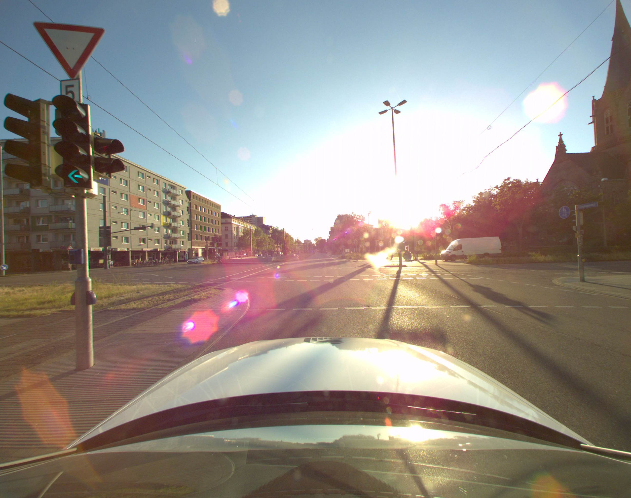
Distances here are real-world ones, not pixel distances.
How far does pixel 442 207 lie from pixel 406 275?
77.0 metres

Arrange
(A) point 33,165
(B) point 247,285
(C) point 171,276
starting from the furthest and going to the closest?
(C) point 171,276 > (B) point 247,285 > (A) point 33,165

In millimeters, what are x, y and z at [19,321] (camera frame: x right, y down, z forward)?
(-7369, 1782, 5792)

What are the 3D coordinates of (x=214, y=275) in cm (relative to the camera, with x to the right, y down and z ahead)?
(-767, 196, 1712)

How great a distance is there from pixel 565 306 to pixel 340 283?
7.37m

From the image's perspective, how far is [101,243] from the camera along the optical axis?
125ft

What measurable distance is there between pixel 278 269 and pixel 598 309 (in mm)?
18353

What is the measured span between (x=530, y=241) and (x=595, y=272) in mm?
72087

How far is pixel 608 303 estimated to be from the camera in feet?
21.4

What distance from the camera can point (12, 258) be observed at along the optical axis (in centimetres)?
3793

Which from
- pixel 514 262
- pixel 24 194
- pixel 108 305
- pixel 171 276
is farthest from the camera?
pixel 24 194

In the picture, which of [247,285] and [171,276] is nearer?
[247,285]

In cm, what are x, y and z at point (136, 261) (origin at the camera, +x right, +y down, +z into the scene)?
(-4008, 292, 5160)

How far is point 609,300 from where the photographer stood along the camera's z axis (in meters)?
6.90

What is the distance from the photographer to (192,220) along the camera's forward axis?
6981 cm

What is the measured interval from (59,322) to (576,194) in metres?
55.6

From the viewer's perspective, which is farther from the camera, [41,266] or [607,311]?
[41,266]

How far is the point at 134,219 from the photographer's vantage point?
48330mm

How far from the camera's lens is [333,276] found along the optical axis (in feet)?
46.0

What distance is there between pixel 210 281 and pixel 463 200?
288 feet

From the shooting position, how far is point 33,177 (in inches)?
117

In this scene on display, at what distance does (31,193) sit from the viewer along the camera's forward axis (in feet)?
123

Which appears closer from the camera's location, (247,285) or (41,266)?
(247,285)
